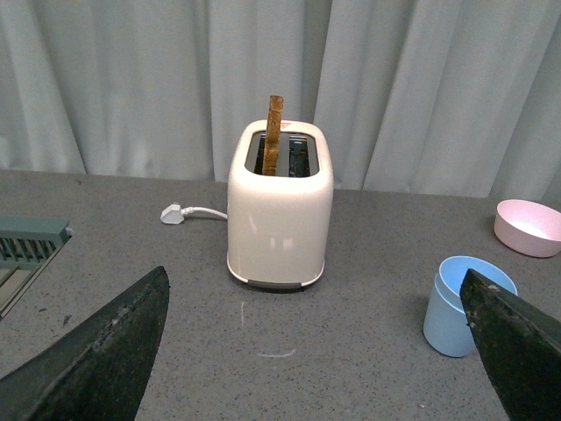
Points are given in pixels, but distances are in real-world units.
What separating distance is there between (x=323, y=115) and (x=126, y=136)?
0.389 meters

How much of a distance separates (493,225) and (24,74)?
865 millimetres

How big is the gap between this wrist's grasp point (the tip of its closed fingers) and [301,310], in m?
0.361

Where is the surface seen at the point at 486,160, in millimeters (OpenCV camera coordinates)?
(404, -107, 679)

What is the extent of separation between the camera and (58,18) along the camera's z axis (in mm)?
570

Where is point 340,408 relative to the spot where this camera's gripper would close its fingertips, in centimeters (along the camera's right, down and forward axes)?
(5.0, 17.4, 24.5)

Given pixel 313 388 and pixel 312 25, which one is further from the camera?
pixel 312 25

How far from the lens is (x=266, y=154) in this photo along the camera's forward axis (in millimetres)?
399

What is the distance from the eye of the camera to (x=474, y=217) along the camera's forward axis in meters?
0.664

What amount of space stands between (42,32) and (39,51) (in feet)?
0.104

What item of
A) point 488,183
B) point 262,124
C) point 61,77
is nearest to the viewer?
point 262,124

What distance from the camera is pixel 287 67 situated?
1.956 feet

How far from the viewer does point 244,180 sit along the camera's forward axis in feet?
1.299

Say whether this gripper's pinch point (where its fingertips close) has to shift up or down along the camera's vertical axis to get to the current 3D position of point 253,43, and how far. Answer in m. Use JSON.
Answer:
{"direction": "up", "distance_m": 0.305}

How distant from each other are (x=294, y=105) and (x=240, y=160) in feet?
0.829

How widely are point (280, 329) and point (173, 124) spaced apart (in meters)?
0.441

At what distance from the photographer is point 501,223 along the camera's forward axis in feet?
1.935

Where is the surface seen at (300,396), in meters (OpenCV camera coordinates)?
(0.020, 0.184, 0.354)

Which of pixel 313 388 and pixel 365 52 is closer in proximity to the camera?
pixel 313 388

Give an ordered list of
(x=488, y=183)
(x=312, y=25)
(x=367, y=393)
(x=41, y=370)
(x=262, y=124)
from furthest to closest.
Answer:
1. (x=488, y=183)
2. (x=312, y=25)
3. (x=262, y=124)
4. (x=367, y=393)
5. (x=41, y=370)

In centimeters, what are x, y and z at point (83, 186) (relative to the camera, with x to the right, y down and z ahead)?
(-38.4, -5.7, 67.9)

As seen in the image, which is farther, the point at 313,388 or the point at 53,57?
the point at 53,57

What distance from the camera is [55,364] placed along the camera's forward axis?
2.48 inches

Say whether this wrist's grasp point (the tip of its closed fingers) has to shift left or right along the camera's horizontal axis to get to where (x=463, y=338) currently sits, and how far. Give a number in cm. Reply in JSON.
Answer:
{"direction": "right", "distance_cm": 18.6}

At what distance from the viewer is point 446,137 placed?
65.3 cm

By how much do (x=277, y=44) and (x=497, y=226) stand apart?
1.599 ft

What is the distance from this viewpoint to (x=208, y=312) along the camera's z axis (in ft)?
1.430
